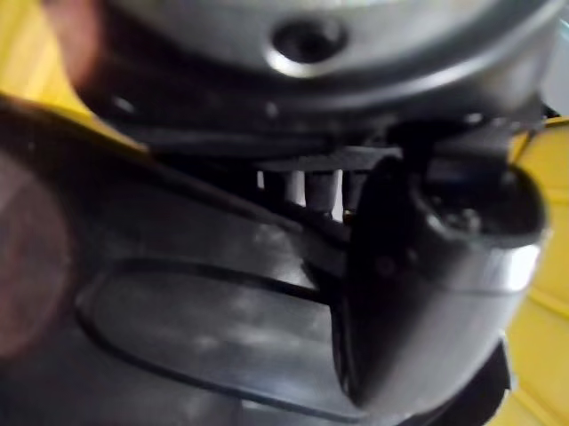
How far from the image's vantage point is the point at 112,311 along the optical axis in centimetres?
9.1

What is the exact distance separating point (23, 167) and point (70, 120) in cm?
2.1

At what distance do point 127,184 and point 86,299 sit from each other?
0.04 m

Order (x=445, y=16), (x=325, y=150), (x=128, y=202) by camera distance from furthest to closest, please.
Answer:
(x=128, y=202)
(x=325, y=150)
(x=445, y=16)

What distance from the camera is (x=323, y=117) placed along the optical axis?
0.152 feet

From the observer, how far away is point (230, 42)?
40 mm

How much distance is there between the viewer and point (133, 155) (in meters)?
0.08

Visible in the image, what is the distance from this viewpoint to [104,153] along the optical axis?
0.07 meters

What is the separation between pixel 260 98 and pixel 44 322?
0.349 feet

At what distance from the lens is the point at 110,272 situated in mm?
86

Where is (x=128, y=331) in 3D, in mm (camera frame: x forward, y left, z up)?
(94, 60, -37)

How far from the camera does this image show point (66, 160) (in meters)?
0.07

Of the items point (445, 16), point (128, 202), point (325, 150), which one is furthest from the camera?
point (128, 202)

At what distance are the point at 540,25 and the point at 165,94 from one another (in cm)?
6.0

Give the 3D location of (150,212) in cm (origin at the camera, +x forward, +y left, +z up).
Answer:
(8.0, 4.4, 0.5)

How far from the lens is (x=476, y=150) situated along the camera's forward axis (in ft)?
0.15

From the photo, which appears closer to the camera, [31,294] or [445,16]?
[445,16]

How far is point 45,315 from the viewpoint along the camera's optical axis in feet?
0.29

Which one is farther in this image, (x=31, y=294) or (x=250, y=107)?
(x=31, y=294)

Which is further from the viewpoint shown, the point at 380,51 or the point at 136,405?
the point at 136,405

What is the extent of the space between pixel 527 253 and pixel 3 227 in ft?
0.43

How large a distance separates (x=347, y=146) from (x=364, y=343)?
0.145 ft

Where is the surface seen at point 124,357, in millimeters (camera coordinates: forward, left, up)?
(96, 63, -47)
